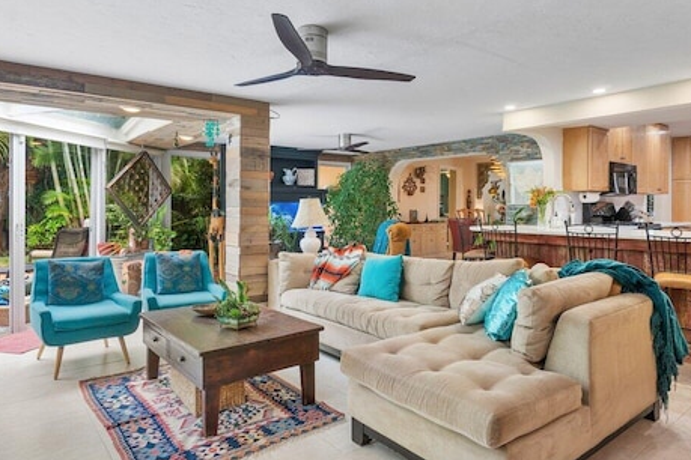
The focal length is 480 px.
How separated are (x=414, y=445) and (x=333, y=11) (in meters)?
2.34

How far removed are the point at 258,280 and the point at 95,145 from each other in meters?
3.02

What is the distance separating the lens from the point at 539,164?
724 centimetres

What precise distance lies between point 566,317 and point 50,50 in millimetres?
3799

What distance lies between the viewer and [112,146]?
649cm

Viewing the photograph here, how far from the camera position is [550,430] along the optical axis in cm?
204

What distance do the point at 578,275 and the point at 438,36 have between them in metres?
1.77

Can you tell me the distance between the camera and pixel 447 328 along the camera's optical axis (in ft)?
9.74

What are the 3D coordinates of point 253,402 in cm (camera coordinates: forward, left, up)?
(312, 59, -111)

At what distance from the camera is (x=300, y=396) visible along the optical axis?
322cm

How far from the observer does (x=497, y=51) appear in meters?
3.45

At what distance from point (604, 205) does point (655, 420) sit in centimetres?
454

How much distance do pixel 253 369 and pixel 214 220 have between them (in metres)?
3.37

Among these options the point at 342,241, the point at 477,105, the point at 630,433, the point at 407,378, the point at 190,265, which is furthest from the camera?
the point at 342,241

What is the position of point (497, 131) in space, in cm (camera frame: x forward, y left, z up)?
(723, -233, 151)

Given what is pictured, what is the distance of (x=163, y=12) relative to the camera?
2760mm

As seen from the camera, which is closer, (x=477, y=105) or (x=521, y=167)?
(x=477, y=105)

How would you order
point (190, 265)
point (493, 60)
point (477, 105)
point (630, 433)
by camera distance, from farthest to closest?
1. point (477, 105)
2. point (190, 265)
3. point (493, 60)
4. point (630, 433)

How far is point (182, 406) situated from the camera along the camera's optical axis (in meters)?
3.06

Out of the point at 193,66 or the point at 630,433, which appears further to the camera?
the point at 193,66

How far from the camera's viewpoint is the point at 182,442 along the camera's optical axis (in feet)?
8.61

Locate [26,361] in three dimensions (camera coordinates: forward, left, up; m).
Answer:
(3.98, 2.61, -1.07)
